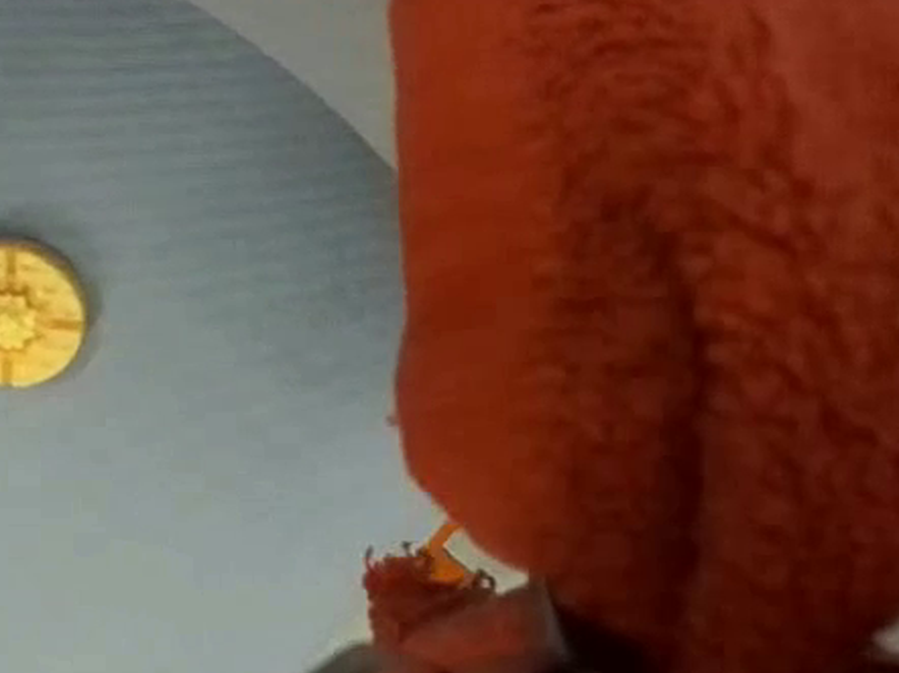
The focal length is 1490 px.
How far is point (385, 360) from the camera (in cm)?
75.2
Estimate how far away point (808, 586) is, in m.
0.13
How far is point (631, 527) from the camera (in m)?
0.14
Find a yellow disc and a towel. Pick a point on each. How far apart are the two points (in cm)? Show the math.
Yellow disc: at (5, 306), depth: about 70.8 cm
Towel: at (863, 377), depth: about 13.3 cm
Offset in the image plane: about 23.8 cm
Depth offset = 70.8 - 13.3 = 57.5 cm
Distance = sqrt(offset in the image plane^2 + depth offset^2) = sqrt(23.8^2 + 57.5^2) = 62.2 cm
